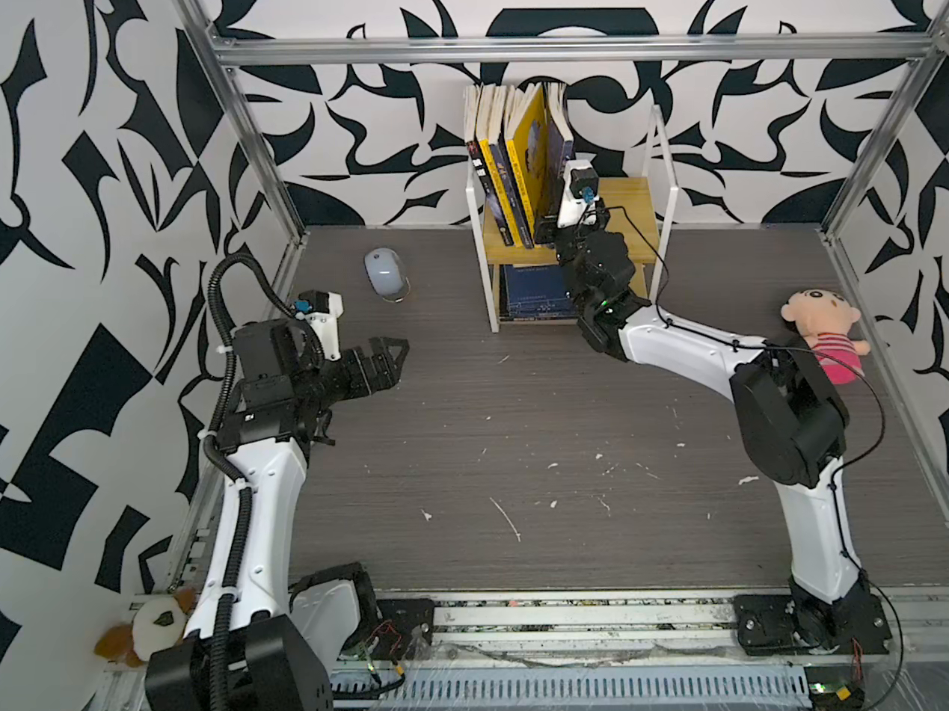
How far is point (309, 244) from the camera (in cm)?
122.7
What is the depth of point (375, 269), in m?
1.056
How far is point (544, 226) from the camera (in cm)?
77.0
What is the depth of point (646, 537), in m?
0.835
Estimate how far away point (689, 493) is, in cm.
88.1
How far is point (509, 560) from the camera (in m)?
0.813
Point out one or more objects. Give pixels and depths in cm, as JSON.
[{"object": "black barcode book on shelf", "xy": [477, 152], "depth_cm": 78.3}]
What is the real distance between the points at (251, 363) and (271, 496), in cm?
16.7
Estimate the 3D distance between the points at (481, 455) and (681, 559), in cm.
33.6
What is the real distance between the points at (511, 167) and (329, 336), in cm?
33.4
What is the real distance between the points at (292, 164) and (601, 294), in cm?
78.0
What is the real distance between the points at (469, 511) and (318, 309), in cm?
38.4
